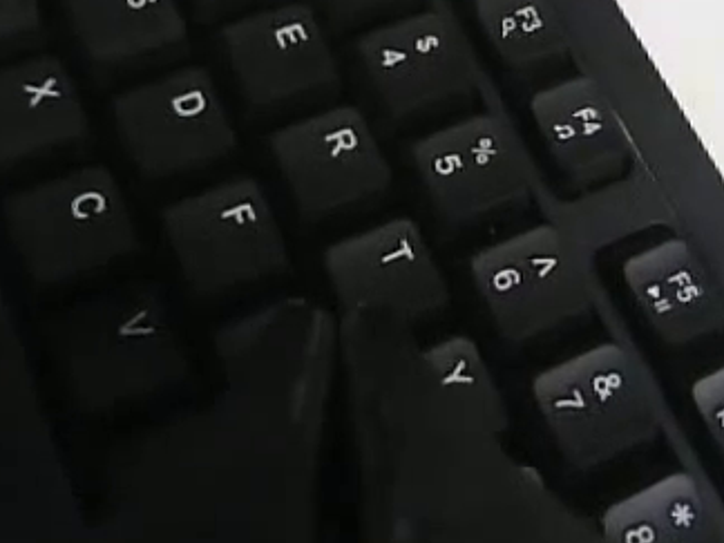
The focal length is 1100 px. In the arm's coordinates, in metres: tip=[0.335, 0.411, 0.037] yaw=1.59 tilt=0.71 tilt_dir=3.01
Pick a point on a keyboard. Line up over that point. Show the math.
Keyboard: pixel (106, 14)
Where the gripper would land: (299, 460)
Offset right in the picture ≈ -0.030 m
Offset up in the picture ≈ 0.065 m
Picture right, in the arm's axes = (cos(yaw), sin(yaw)) = (cos(1.59), sin(1.59)) = (-0.019, 1.000)
Picture up, in the arm's axes = (-sin(yaw), cos(yaw)) = (-1.000, -0.019)
Move = offset right × picture right + offset up × picture up = -0.030 × (-0.019, 1.000) + 0.065 × (-1.000, -0.019) = (-0.064, -0.031) m
Target = tip + move = (0.335, 0.411) + (-0.064, -0.031) = (0.271, 0.380) m
Length of the move = √((-0.064)² + (-0.031)²) = 0.071 m
Lined up to begin with (within 0.02 m)? 0.071 ≥ 0.02, so no
